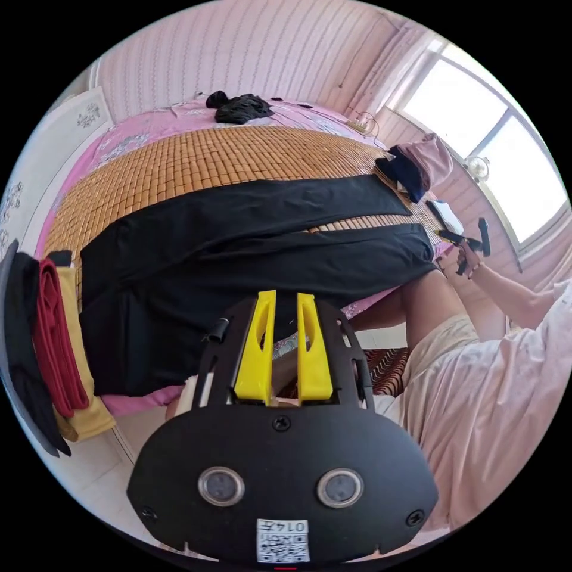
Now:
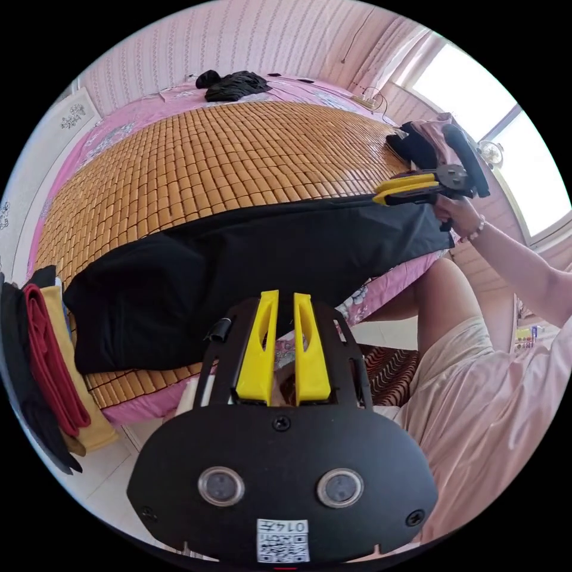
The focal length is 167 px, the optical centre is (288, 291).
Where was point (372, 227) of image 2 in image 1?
[359, 237]
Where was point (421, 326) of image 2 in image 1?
[409, 327]
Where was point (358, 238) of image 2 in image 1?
[347, 246]
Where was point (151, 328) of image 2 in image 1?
[166, 311]
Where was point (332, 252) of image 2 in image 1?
[325, 257]
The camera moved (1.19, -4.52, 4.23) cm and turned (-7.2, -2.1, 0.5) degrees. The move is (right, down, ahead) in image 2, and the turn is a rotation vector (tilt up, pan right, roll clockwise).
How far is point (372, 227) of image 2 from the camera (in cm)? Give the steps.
Same point in image 1: (359, 237)
Lens distortion: too large to triangulate
Estimated depth: about 30.6 cm
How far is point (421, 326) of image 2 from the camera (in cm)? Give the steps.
Same point in image 1: (409, 327)
Lens distortion: too large to triangulate
Estimated depth: about 35.4 cm
